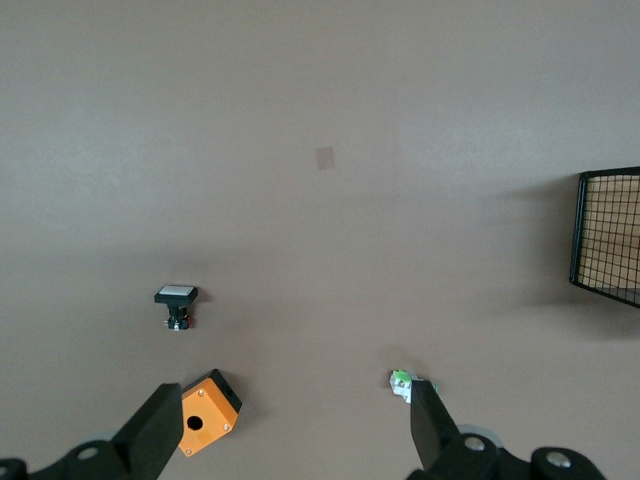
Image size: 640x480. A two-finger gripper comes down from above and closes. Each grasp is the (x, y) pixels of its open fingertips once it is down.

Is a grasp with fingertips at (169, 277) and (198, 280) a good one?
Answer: No

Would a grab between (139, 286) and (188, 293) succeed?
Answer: No

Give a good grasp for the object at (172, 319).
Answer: [[173, 333], [184, 278]]

